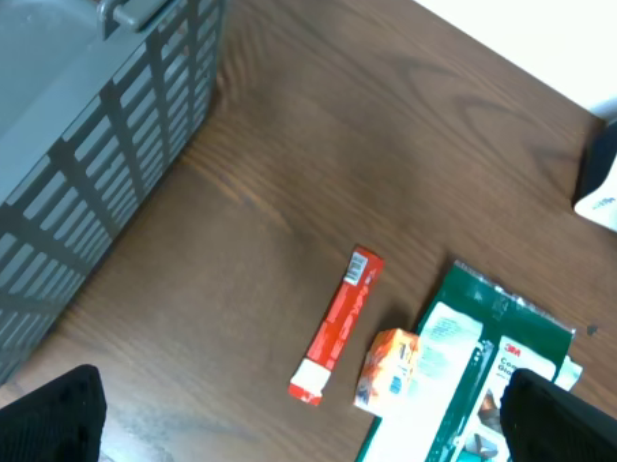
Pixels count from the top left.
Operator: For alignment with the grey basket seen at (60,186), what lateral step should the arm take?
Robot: Roughly 12.6 cm left.
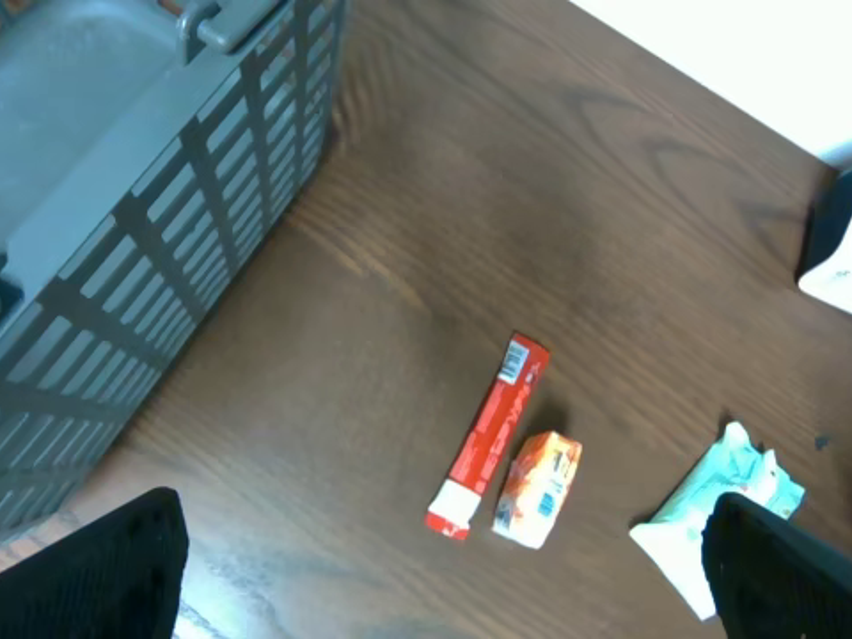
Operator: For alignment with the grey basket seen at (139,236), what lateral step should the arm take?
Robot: Roughly 12.2 cm left.
